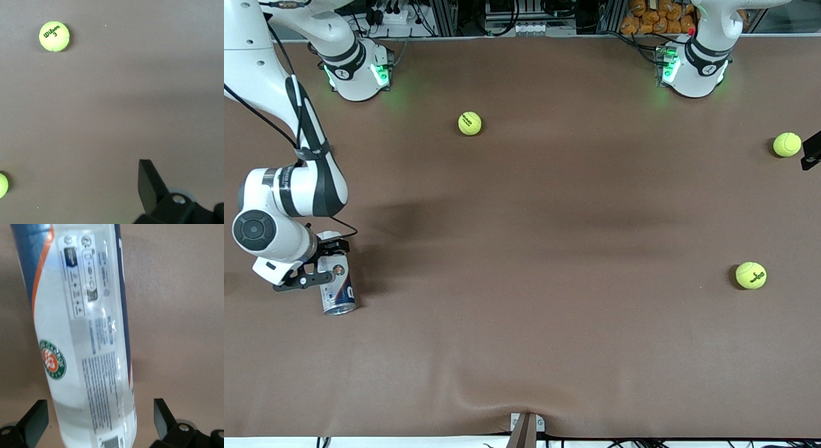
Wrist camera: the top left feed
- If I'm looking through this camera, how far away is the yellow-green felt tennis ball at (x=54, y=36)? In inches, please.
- That's 20.3 inches.
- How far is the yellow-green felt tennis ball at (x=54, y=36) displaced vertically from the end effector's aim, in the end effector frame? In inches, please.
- You need 5.2 inches up.
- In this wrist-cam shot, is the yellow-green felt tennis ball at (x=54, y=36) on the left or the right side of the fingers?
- I'm going with left.
